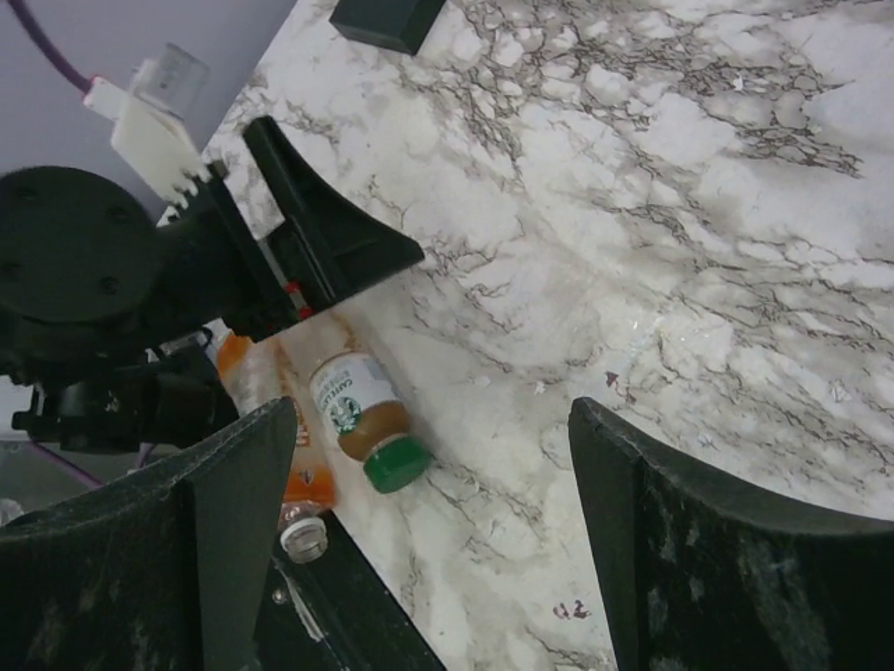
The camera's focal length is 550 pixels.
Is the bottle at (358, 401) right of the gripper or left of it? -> left
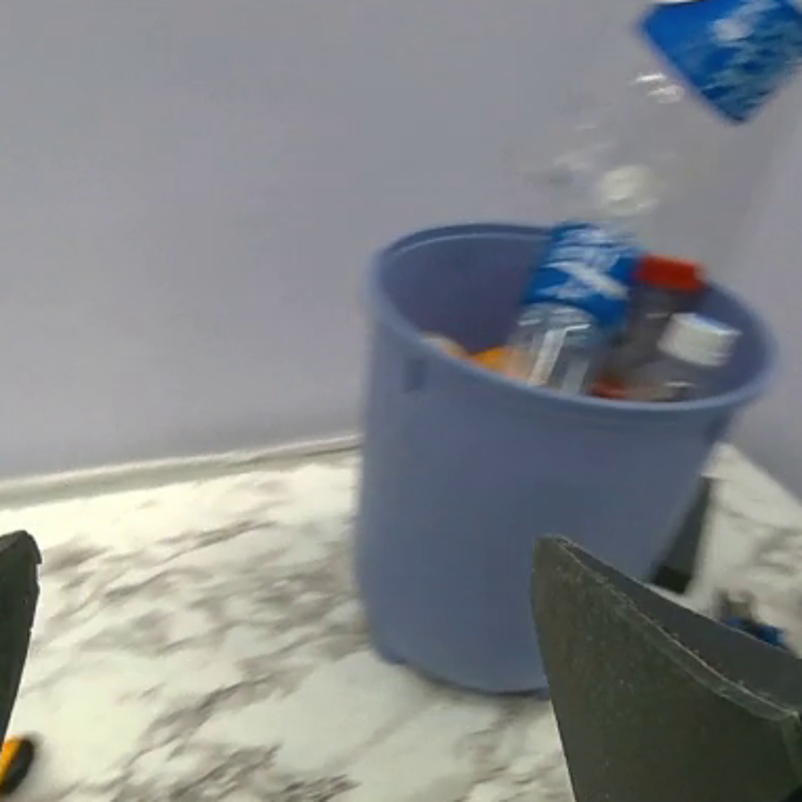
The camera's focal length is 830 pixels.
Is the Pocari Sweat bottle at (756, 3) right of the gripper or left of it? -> right
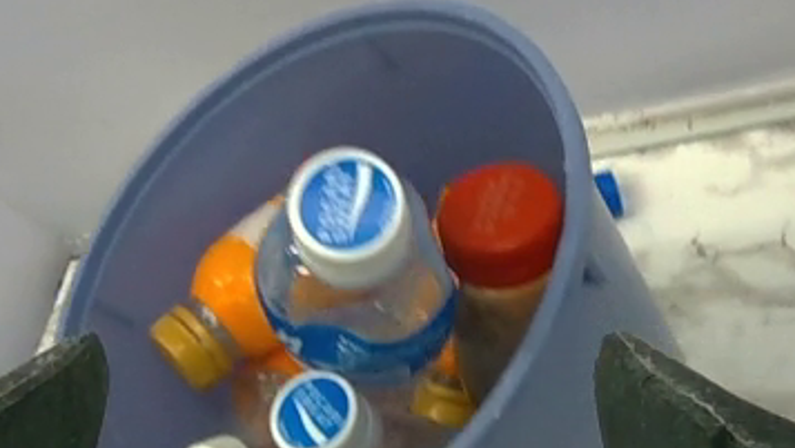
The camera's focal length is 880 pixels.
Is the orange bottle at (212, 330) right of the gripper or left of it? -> left
